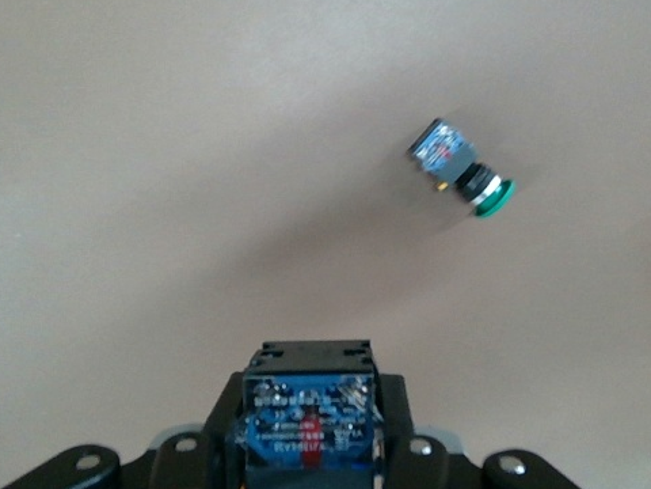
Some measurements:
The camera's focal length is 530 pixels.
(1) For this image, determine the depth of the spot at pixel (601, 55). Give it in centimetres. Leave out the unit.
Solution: 37.6
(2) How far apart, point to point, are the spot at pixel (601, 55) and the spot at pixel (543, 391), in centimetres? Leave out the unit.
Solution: 28.9
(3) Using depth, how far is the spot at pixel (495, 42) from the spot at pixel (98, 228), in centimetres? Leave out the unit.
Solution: 34.4
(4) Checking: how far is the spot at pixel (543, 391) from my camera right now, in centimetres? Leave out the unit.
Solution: 46.5
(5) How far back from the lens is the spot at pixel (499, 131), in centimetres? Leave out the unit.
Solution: 39.6
